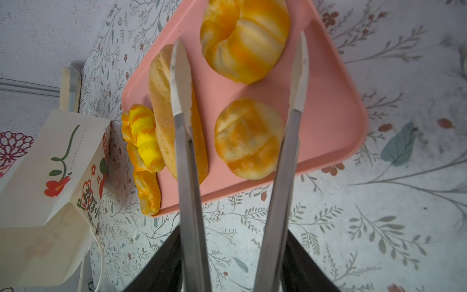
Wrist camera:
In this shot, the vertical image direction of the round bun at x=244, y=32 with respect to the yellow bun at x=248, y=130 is up.
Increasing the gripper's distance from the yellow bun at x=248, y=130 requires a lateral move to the left.
